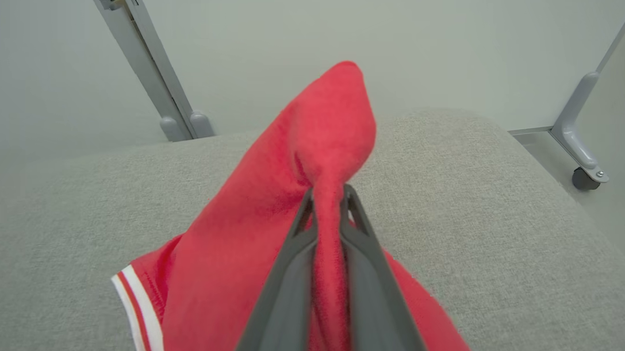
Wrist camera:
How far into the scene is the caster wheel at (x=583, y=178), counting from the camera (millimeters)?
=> The caster wheel at (x=583, y=178) sits about 729 mm away.
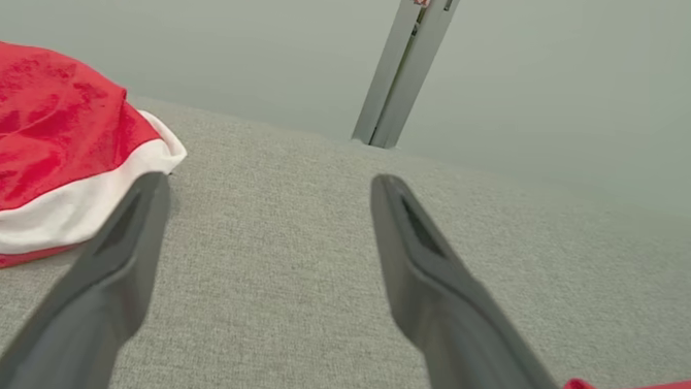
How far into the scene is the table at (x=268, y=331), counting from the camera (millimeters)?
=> The table at (x=268, y=331) sits about 255 mm away.
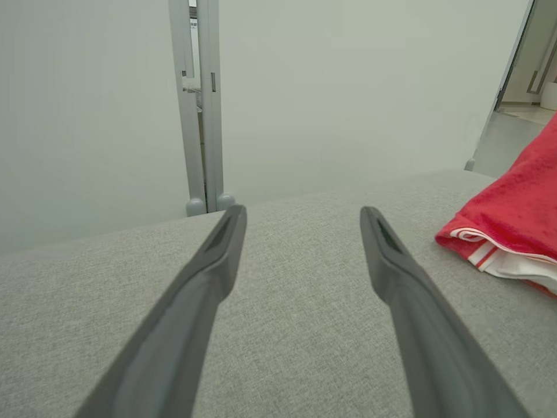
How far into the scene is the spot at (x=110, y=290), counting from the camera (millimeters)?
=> The spot at (x=110, y=290) sits about 236 mm away.
